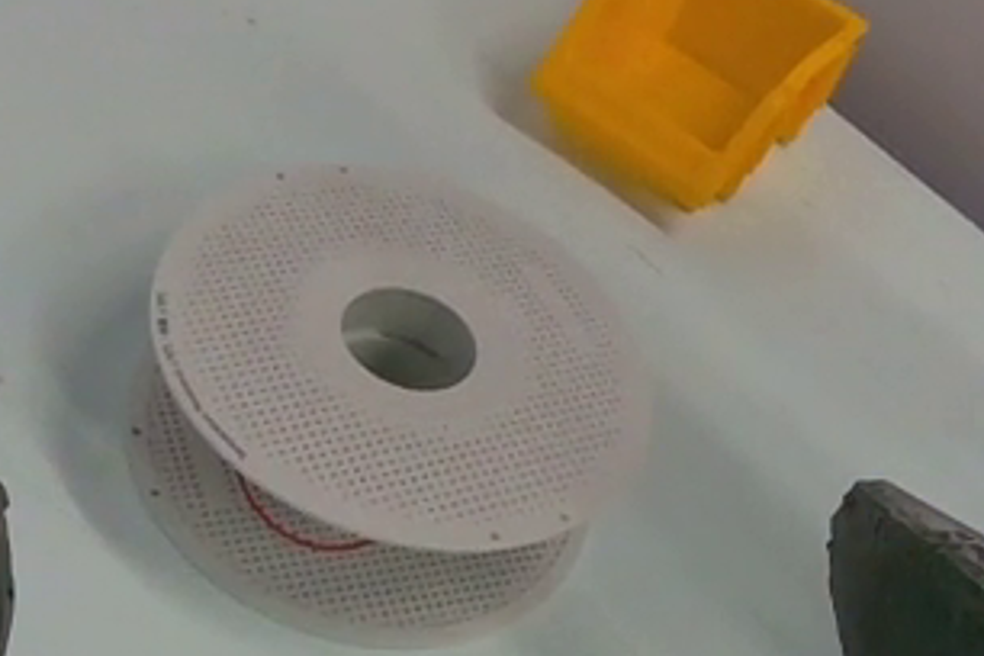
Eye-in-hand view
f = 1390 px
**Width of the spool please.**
Around 18.0 centimeters

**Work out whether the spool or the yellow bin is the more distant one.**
The yellow bin

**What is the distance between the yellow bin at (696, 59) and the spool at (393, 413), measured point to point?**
Around 45.9 centimeters

